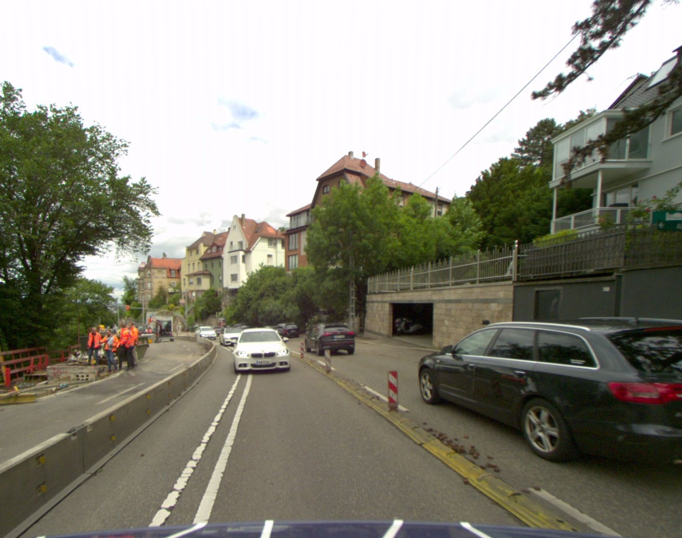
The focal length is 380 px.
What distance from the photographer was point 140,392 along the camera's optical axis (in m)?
8.89

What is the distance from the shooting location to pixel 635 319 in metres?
8.19

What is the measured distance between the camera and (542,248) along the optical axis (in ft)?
42.2

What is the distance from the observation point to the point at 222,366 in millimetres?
14542

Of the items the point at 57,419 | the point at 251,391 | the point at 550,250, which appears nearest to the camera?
the point at 57,419

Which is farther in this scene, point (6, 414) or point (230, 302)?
point (230, 302)

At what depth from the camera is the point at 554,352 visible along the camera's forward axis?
189 inches

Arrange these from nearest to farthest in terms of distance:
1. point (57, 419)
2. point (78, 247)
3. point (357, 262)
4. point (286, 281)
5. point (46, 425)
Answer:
point (46, 425), point (57, 419), point (78, 247), point (357, 262), point (286, 281)

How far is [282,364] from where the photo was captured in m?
12.5

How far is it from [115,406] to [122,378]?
17.9ft

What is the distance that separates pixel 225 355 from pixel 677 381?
1920 cm

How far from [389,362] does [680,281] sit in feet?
28.5

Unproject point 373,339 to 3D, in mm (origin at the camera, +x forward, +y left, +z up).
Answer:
(27491, -2046, -5064)

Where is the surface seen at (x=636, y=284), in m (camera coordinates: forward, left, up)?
(8.33, -5.33, -0.39)

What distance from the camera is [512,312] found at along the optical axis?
1347 centimetres

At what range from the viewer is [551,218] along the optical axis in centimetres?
3197

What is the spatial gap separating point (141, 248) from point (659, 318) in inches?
922

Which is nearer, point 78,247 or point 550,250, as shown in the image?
point 550,250

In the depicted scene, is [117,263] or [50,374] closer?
[50,374]

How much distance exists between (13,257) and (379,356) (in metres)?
18.9

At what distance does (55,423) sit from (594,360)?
834cm

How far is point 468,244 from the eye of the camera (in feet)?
117

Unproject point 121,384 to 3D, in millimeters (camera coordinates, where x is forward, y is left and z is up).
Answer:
(10240, 6694, -3428)
